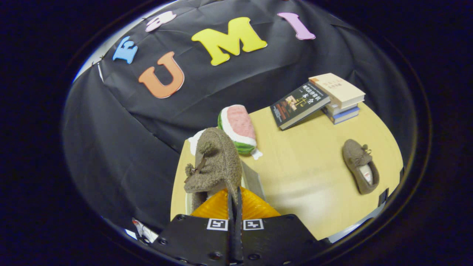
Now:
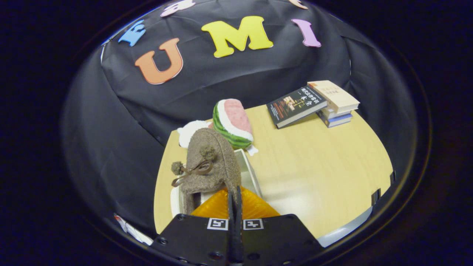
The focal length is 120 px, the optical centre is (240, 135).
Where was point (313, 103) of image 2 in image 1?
[315, 100]
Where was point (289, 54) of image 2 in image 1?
[285, 51]
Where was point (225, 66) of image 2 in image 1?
[224, 72]
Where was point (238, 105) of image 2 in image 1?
[240, 111]
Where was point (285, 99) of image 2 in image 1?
[287, 99]
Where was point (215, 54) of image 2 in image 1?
[213, 63]
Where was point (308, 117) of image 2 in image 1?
[312, 115]
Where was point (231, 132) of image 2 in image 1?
[233, 139]
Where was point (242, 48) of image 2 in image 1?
[237, 53]
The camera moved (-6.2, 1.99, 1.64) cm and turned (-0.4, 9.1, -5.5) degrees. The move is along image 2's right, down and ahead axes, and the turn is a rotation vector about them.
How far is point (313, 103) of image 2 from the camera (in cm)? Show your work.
In image 1: (315, 100)
Lens distortion: too large to triangulate
Depth by eye ≈ 42.7 cm
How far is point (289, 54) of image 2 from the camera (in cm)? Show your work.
In image 1: (285, 51)
Lens distortion: too large to triangulate
Depth by eye ≈ 52.4 cm
